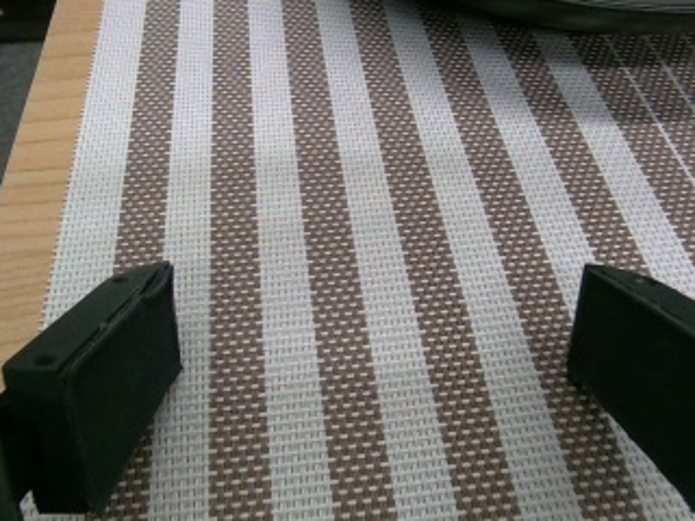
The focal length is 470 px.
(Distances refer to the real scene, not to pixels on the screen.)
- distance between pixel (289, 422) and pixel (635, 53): 0.15 m
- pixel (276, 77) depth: 0.14 m
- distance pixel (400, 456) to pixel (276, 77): 0.11 m
